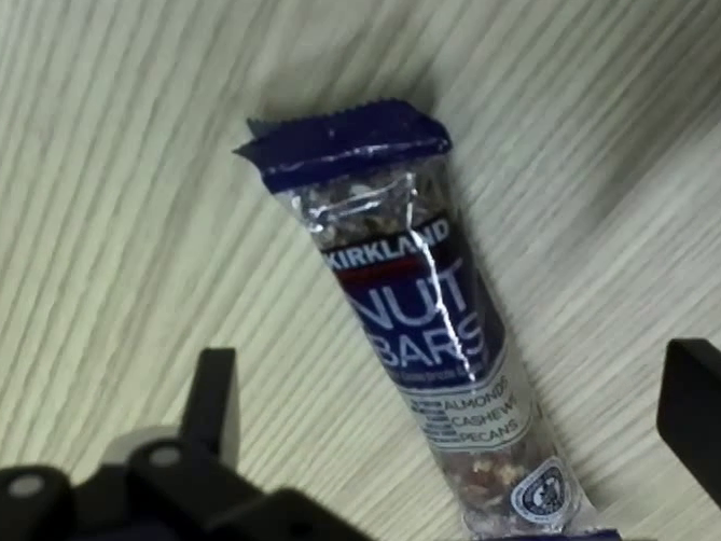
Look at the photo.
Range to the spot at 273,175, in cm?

It's about 17.4 cm away.

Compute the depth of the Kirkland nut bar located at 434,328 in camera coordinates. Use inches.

Roughly 7.3 in from the viewpoint.

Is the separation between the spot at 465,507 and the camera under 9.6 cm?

No.

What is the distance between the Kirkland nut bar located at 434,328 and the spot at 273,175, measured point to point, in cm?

About 5.1 cm, straight-line.

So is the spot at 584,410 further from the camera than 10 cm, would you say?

Yes.

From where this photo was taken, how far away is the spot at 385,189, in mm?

I'd say 170 mm.

